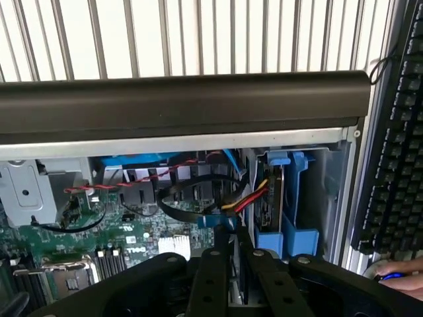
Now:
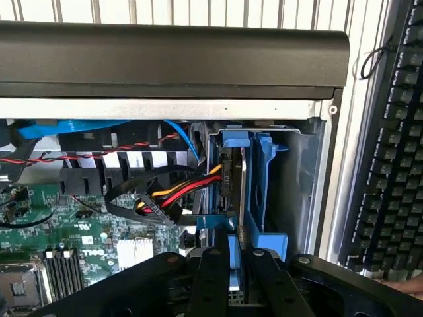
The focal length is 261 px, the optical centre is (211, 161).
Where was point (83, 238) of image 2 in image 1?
[127, 238]
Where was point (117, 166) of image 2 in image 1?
[168, 178]
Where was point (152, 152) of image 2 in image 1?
[198, 166]
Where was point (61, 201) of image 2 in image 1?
[108, 207]
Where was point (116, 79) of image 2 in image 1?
[190, 121]
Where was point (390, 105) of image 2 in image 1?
[395, 108]
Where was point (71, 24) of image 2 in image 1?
[152, 79]
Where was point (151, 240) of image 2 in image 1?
[187, 237]
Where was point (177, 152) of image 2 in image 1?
[219, 165]
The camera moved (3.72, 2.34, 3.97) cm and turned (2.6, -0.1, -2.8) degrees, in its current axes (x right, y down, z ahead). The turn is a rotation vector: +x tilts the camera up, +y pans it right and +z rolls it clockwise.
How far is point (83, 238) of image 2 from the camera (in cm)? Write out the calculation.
Match in image 1: (127, 238)
Lens distortion: small
Corrected for the turn = (127, 238) rotated by (-2.6, 0.1, 2.8) degrees = (122, 247)
Shift in x = 122 − 83 = 39 px
Pixels from centre = 122 − 211 = -89 px
Depth = (focal length × move right − pixels from centre × move ahead) ÷ shift = (261 × 3.72 − (-89) × 3.97) ÷ 39 = (970.92 − (-353.33)) ÷ 39 = 1324.25 ÷ 39 = 34.0 cm
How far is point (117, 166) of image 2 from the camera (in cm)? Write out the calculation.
Match in image 1: (168, 178)
Lens distortion: small
Corrected for the turn = (168, 178) rotated by (-2.6, 0.1, 2.8) degrees = (167, 188)
Shift in x = 167 − 117 = 50 px
Pixels from centre = 167 − 211 = -44 px
Depth = (focal length × move right − pixels from centre × move ahead) ÷ shift = (261 × 3.72 − (-44) × 3.97) ÷ 50 = (970.92 − (-174.68)) ÷ 50 = 1145.6 ÷ 50 = 22.9 cm
